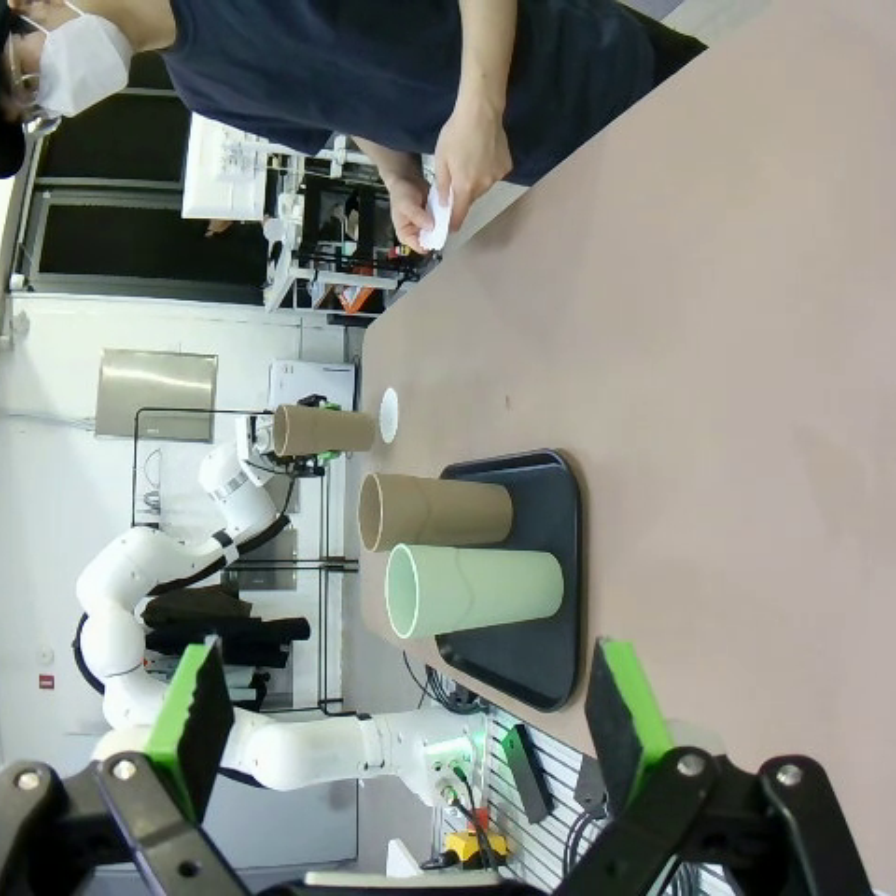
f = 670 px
From the image, the width of the mint cup at (439,588) is estimated at 73 mm.
